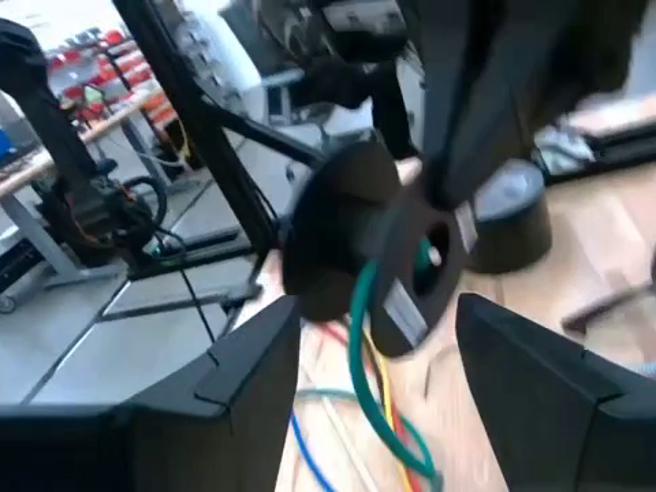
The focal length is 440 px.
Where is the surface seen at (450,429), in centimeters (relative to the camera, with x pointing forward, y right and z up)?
(33.1, 9.3, -13.9)

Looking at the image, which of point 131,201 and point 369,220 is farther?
point 131,201

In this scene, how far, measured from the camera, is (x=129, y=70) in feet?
13.383

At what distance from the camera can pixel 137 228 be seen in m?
0.725

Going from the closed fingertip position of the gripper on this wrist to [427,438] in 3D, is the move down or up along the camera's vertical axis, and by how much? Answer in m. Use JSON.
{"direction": "down", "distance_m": 0.128}

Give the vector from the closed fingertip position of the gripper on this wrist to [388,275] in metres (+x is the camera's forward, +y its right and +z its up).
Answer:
(0.015, 0.005, 0.009)

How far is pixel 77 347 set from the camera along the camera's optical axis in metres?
2.427

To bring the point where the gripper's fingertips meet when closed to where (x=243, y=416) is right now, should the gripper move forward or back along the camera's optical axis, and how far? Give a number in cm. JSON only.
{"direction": "back", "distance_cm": 4.6}

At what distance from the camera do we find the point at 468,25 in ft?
0.444

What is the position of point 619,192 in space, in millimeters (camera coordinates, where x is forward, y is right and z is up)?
(476, 322, 59)

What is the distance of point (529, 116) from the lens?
13.4cm

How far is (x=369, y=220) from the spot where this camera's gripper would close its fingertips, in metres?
0.042

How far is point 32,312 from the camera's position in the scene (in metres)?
3.065

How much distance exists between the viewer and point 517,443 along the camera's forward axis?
77 millimetres

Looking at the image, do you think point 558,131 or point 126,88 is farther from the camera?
point 126,88

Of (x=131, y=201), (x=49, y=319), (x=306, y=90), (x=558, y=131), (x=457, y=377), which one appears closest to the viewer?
(x=457, y=377)

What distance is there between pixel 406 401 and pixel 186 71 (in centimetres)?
44.7

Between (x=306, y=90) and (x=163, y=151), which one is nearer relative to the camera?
(x=306, y=90)

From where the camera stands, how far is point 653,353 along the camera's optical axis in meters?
0.316

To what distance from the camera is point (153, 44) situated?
51.7 cm

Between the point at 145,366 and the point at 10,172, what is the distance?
182.9cm

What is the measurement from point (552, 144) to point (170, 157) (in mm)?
3523

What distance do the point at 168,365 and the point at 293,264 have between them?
6.644 ft

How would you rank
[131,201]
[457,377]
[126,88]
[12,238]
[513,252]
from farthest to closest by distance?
[126,88] > [12,238] > [131,201] > [513,252] > [457,377]

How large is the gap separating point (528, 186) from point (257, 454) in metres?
0.416

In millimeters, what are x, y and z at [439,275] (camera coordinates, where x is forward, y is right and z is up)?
(146, 37, -10)

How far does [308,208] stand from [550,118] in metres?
0.087
